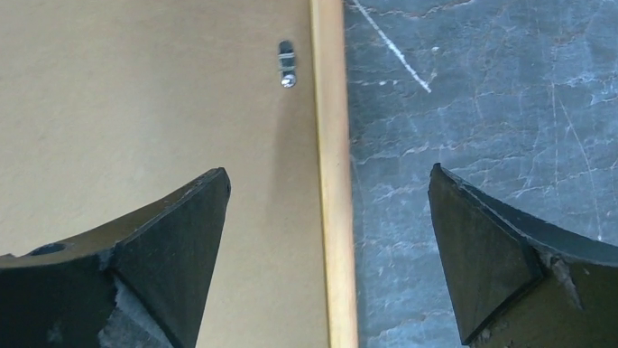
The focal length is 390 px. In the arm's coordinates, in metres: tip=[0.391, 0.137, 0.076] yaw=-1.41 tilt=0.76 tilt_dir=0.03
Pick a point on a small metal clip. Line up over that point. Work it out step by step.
Small metal clip: pixel (287, 58)
Going straight down, the gripper lands at: (314, 147)
Error right in the image ~ -0.015 m
Error up in the image ~ 0.048 m
Image right, in the arm's axes = (cos(yaw), sin(yaw)) = (cos(-1.41), sin(-1.41)) = (0.160, -0.987)
Image up, in the arm's axes = (-sin(yaw), cos(yaw)) = (0.987, 0.160)
Move = error right * image right + error up * image up = -0.015 * (0.160, -0.987) + 0.048 * (0.987, 0.160) = (0.045, 0.022) m
Goal = tip + move = (0.391, 0.137) + (0.045, 0.022) = (0.436, 0.159) m
Length of the move = sqrt(0.045**2 + 0.022**2) = 0.050 m
Lined up already (within 0.02 m)? 0.050 >= 0.02, so no
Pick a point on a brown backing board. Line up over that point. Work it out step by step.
Brown backing board: pixel (124, 13)
Going straight down, the gripper lands at: (314, 147)
Error right in the image ~ -0.095 m
Error up in the image ~ 0.070 m
Image right, in the arm's axes = (cos(yaw), sin(yaw)) = (cos(-1.41), sin(-1.41)) = (0.160, -0.987)
Image up, in the arm's axes = (-sin(yaw), cos(yaw)) = (0.987, 0.160)
Move = error right * image right + error up * image up = -0.095 * (0.160, -0.987) + 0.070 * (0.987, 0.160) = (0.054, 0.105) m
Goal = tip + move = (0.391, 0.137) + (0.054, 0.105) = (0.445, 0.242) m
Length of the move = sqrt(0.054**2 + 0.105**2) = 0.118 m
Lined up already (within 0.02 m)? 0.118 >= 0.02, so no
